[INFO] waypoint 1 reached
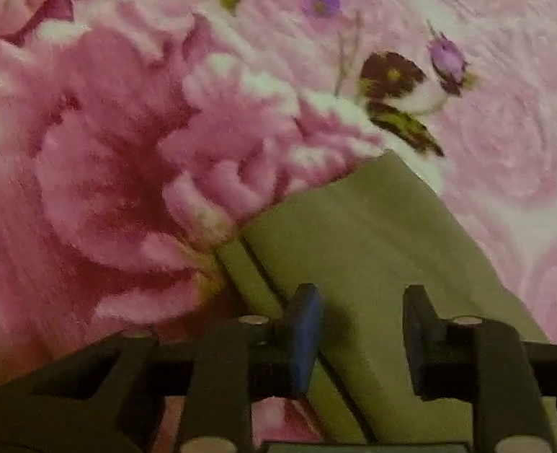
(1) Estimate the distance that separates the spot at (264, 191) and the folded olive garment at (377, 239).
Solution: 4.9 centimeters
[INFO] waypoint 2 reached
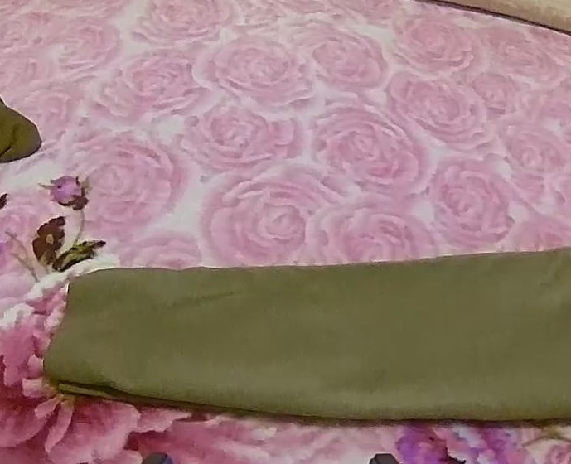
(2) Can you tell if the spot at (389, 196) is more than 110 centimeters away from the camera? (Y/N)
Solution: N
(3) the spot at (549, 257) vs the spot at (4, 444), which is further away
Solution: the spot at (549, 257)
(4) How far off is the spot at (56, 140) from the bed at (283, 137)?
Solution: 22.9 centimeters
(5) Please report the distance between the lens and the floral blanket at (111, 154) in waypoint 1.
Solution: 19.3 centimeters
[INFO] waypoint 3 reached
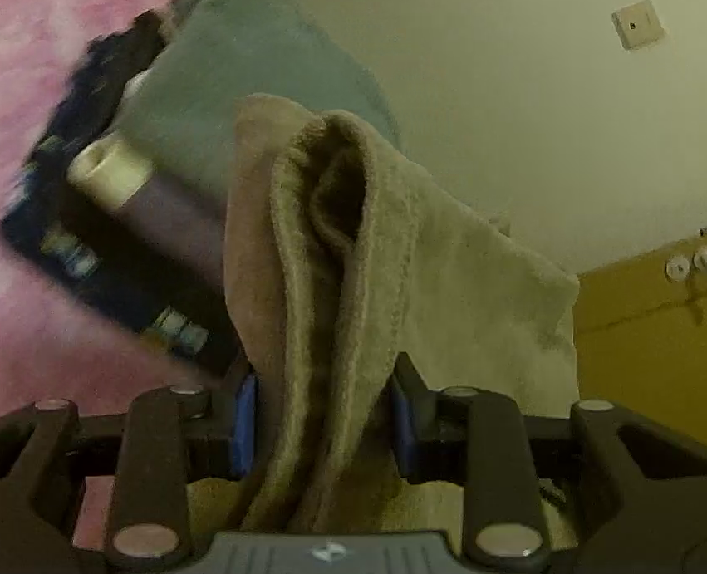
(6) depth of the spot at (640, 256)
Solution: 116.4 centimeters
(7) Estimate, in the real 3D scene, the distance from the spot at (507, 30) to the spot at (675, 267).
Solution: 55.9 centimeters
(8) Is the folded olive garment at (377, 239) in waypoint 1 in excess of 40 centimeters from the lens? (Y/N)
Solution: N
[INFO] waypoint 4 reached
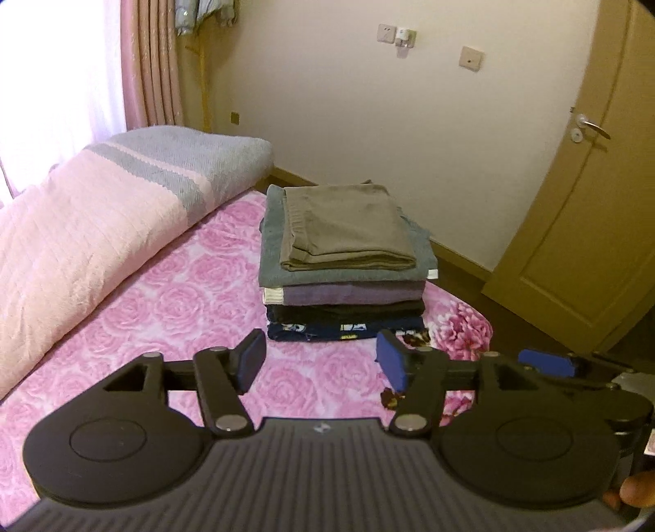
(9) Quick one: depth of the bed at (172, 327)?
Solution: 58.5 centimeters
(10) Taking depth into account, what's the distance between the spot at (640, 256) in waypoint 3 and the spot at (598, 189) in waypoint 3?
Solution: 15.9 centimeters
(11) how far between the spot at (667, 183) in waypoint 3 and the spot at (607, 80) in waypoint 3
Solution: 23.8 centimeters
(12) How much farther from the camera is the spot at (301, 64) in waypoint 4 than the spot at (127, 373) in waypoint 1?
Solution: 108.8 centimeters
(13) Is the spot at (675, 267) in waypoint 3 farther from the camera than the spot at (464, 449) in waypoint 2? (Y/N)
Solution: Y
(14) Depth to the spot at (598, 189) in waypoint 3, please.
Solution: 118.3 centimeters
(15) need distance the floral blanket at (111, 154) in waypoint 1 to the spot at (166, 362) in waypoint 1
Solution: 11.7 centimeters
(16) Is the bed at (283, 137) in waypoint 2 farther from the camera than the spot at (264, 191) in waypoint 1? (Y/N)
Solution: Y
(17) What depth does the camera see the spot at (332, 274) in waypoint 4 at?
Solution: 48.9 centimeters
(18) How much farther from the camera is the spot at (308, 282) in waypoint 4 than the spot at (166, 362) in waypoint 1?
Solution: 39.6 centimeters
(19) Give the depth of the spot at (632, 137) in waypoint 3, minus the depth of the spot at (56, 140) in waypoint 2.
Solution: 51.8 centimeters
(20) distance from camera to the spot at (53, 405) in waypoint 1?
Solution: 7.5 centimeters
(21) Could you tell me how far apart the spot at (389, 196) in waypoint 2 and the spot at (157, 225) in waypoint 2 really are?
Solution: 21.8 centimeters
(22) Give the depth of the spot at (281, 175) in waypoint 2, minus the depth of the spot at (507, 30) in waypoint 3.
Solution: -50.5 centimeters
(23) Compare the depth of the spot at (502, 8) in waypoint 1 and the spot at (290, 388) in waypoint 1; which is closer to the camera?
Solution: the spot at (290, 388) in waypoint 1
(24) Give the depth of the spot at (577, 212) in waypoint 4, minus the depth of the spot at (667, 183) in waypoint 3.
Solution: -29.7 centimeters
